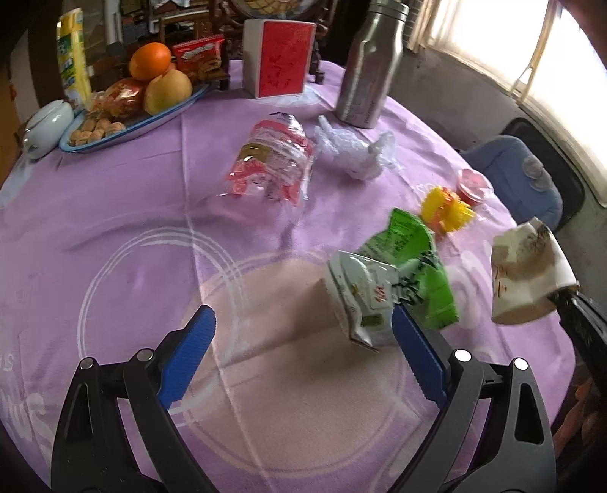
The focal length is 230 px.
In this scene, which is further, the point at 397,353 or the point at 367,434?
the point at 397,353

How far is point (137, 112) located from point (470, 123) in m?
1.243

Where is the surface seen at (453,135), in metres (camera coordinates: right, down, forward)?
(0.758, -0.544, 0.917)

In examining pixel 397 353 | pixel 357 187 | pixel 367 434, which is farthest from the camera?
pixel 357 187

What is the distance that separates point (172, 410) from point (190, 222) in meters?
0.147

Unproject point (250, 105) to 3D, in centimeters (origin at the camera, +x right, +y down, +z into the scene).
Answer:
(-8.5, -21.8, 31.8)

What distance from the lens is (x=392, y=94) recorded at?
117.1 centimetres

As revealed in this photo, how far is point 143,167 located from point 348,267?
0.805 feet

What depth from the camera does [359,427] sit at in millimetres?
112

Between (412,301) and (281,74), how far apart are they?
15.17 inches

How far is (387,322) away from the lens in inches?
4.74

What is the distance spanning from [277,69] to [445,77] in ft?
3.482

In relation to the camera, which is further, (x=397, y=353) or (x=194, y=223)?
(x=194, y=223)

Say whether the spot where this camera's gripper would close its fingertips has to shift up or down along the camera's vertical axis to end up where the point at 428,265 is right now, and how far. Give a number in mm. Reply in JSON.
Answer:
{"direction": "up", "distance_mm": 21}

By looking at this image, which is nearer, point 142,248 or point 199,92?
point 142,248

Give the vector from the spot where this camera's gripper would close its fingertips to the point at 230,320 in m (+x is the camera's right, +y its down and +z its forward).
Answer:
(-0.049, 0.016, 0.012)

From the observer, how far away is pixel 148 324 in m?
0.129

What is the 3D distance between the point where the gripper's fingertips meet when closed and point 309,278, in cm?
3.9

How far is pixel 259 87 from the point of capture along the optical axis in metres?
0.320

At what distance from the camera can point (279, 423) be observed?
110mm

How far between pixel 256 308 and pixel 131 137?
29.9cm

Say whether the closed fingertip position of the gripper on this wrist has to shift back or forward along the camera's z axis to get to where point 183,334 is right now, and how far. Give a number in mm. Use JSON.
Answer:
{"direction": "back", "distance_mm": 48}

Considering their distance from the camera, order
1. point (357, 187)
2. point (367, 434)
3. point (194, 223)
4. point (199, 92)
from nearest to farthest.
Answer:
point (367, 434)
point (194, 223)
point (357, 187)
point (199, 92)

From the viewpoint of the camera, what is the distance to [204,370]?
12.1 cm

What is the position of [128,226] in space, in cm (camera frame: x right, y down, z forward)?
(-16.0, -1.4, 16.7)

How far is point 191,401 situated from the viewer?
10.7cm

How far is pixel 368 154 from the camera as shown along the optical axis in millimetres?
210
